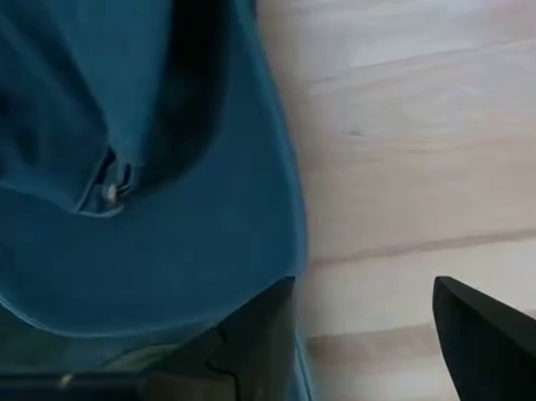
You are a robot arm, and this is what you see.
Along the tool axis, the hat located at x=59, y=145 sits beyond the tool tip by 7.6 cm.
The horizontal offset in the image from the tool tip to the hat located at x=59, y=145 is 12.9 cm to the left.
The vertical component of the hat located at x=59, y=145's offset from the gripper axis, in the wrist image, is 2.8 cm up.
